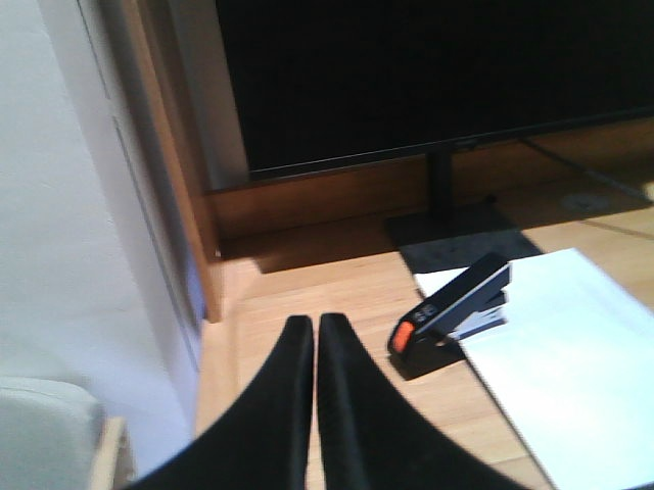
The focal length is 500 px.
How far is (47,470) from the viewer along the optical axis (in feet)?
1.86

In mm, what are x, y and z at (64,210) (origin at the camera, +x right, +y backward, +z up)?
(-259, -524, 16)

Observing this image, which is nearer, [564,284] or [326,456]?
[326,456]

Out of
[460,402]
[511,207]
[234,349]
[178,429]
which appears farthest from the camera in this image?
[511,207]

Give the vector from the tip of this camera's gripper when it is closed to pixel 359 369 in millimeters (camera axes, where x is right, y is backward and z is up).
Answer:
(7, 32, 5)

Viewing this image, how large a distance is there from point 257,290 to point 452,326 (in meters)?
0.27

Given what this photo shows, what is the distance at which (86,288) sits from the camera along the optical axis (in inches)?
22.32

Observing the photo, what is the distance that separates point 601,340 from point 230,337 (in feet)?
1.28

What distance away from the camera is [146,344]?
2.004ft

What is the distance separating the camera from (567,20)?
0.57 metres

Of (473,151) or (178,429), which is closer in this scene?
(178,429)

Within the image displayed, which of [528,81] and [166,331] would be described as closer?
[528,81]

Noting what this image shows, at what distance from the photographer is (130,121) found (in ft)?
2.10

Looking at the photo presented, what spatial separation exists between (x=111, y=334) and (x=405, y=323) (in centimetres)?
34.5

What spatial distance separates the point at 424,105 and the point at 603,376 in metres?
0.33

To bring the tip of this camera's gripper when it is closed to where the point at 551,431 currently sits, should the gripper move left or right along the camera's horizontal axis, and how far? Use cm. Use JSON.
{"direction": "right", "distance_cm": 19.1}

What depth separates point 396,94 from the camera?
0.58m

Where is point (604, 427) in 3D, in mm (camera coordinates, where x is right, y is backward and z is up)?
(234, -411, -163)

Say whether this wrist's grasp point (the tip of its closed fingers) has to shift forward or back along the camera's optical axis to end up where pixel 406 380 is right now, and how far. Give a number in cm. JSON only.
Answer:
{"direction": "forward", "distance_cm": 36.9}

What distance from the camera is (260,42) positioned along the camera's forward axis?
53.7cm

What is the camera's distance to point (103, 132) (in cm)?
55.2

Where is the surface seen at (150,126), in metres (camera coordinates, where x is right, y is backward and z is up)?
(-0.228, -0.702, 0.139)

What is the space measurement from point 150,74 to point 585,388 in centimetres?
48.7

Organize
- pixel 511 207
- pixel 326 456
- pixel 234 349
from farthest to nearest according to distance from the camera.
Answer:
pixel 511 207
pixel 234 349
pixel 326 456

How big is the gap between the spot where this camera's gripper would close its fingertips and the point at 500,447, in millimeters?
355

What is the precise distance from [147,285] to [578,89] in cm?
56.8

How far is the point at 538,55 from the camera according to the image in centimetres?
58.0
